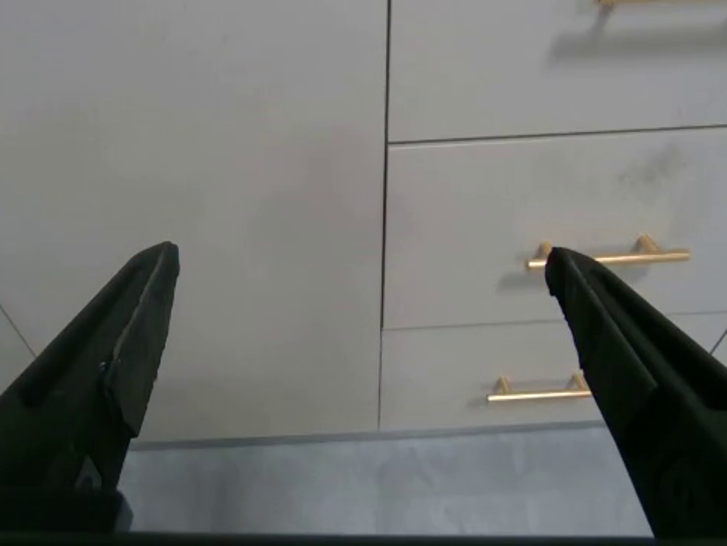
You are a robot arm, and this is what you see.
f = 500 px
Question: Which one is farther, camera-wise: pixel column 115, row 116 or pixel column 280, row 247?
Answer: Pixel column 280, row 247

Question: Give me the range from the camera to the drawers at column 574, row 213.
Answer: 45.3 cm

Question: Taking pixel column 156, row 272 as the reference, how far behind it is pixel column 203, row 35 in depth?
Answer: 22.1 cm

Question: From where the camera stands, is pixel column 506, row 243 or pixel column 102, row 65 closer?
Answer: Pixel column 102, row 65

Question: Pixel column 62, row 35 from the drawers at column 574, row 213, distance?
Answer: 42.4 cm

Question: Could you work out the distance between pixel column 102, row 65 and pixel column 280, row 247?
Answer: 20.9 cm

